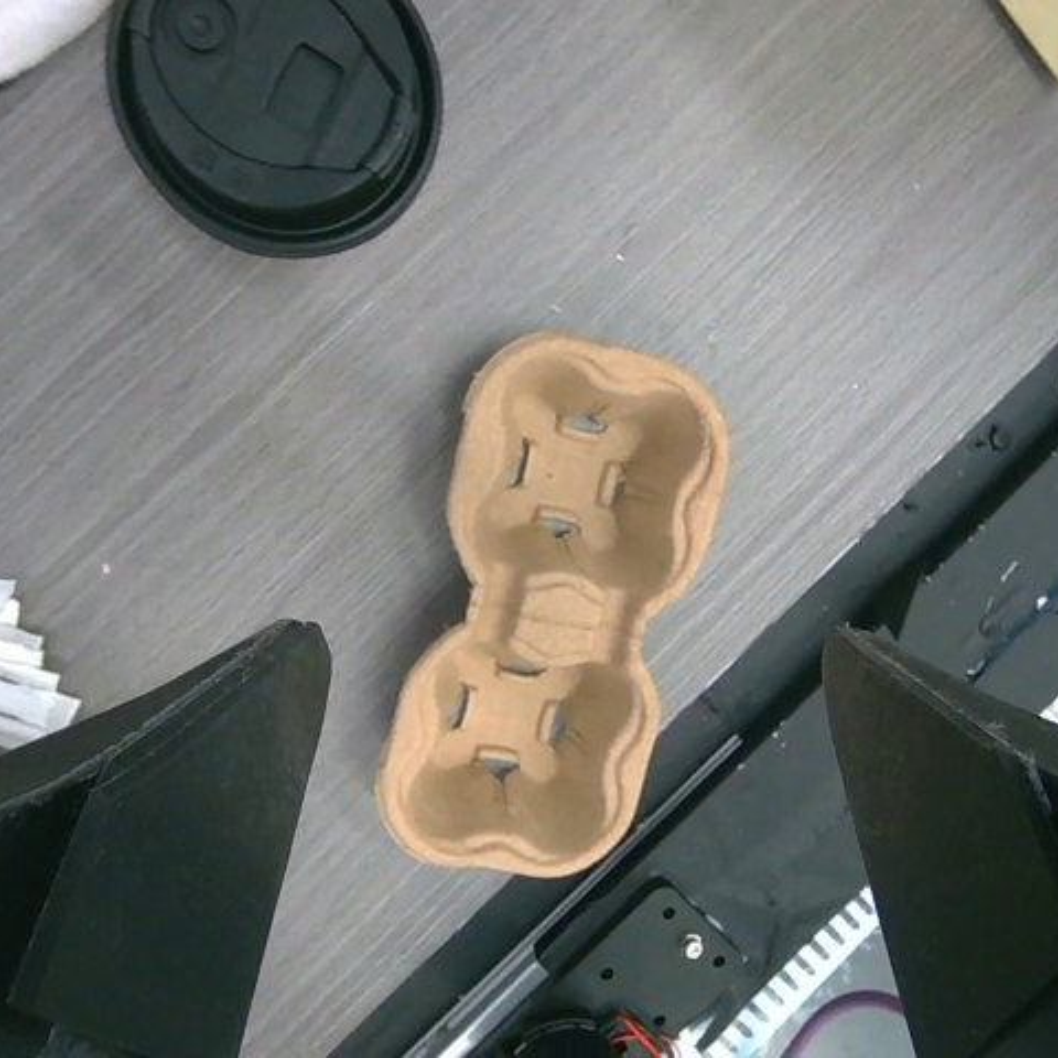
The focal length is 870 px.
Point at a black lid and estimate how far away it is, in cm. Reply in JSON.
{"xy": [278, 120], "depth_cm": 23.1}
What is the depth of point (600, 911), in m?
0.411
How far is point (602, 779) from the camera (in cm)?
35.5
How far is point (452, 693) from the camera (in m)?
0.361
